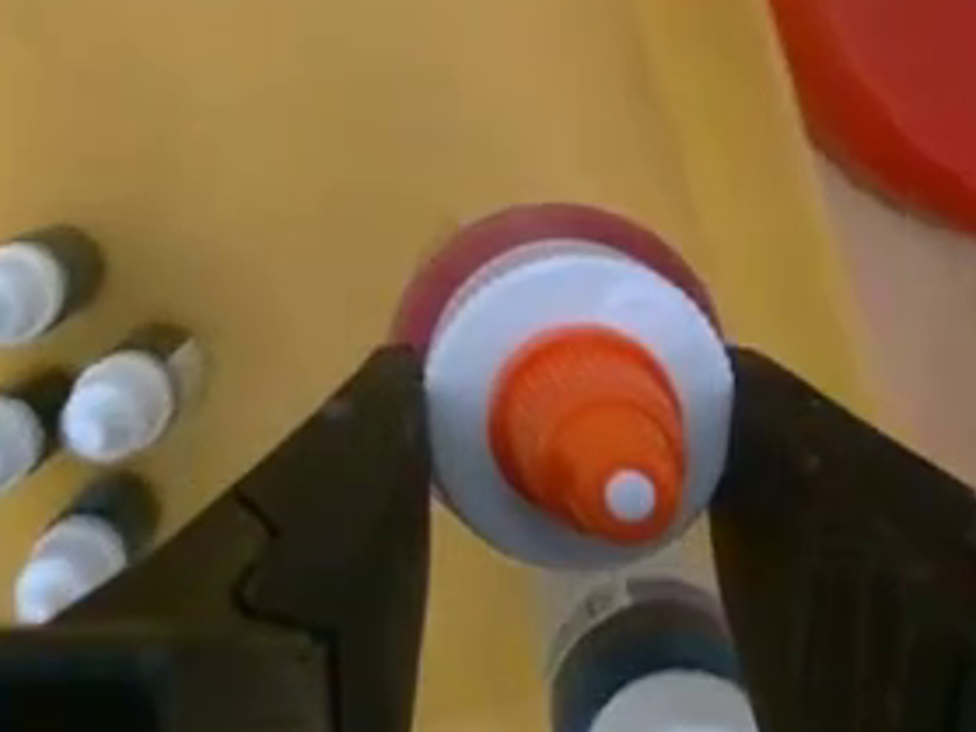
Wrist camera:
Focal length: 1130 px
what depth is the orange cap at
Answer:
about 0.090 m
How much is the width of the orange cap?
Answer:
about 0.016 m
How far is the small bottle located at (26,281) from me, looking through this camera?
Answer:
about 0.199 m
